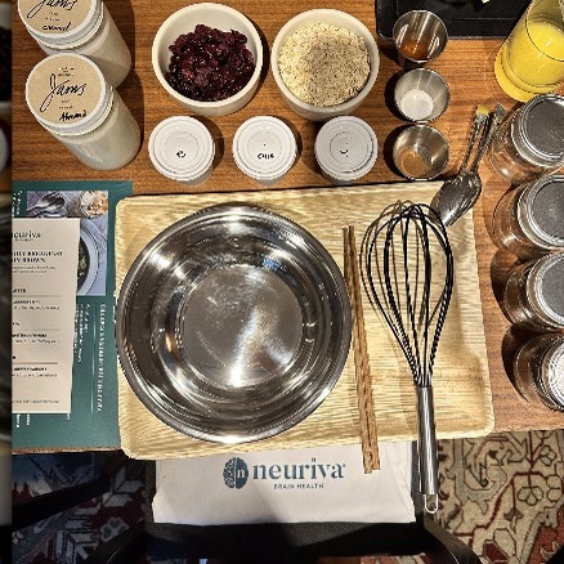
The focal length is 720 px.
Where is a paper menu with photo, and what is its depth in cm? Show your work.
Pixel: (43, 313)
Edge pixels: (40, 411), (45, 223)
Size in the image = sqrt((45 - 40)**2 + (411 - 223)**2) = 188 px
True size ~ 17.6 cm
Depth = focal length * true size / size in the image = 720 * 17.6 / 188 = 67.4 cm
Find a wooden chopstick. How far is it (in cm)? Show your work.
Pixel: (361, 354)
Edge pixels: (348, 225), (371, 470)
Size in the image = sqrt((371 - 348)**2 + (470 - 225)**2) = 246 px
True size ~ 22.8 cm
Depth = focal length * true size / size in the image = 720 * 22.8 / 246 = 66.7 cm
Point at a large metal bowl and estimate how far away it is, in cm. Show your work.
Pixel: (232, 325)
Edge pixels: (162, 420), (304, 229)
Size in the image = sqrt((304 - 162)**2 + (420 - 229)**2) = 238 px
True size ~ 23.1 cm
Depth = focal length * true size / size in the image = 720 * 23.1 / 238 = 69.9 cm
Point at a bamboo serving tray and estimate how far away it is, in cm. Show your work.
Pixel: (381, 347)
Edge pixels: (116, 282), (487, 362)
Size in the image = sqrt((487 - 116)**2 + (362 - 282)**2) = 380 px
True size ~ 35.9 cm
Depth = focal length * true size / size in the image = 720 * 35.9 / 380 = 68.0 cm
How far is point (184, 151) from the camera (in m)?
0.669
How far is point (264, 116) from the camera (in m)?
0.682
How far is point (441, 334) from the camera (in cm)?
68.7
